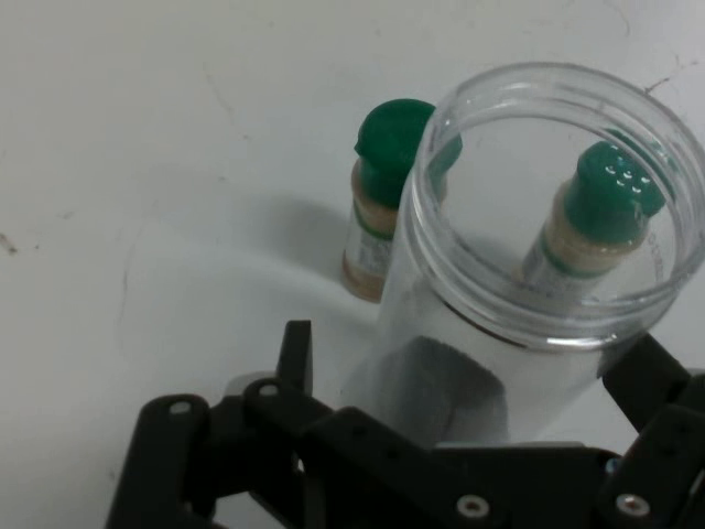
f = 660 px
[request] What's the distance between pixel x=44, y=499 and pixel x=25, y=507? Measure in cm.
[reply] 0.7 cm
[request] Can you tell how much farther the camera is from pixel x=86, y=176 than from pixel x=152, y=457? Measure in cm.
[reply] 22.9 cm
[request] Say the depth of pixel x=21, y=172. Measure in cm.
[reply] 34.1 cm
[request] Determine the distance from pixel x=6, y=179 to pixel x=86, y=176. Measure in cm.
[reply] 3.9 cm
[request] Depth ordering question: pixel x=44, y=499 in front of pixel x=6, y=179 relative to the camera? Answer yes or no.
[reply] yes
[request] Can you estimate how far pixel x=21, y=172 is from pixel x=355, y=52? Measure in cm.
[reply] 19.7 cm
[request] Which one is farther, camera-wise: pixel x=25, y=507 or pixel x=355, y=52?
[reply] pixel x=355, y=52
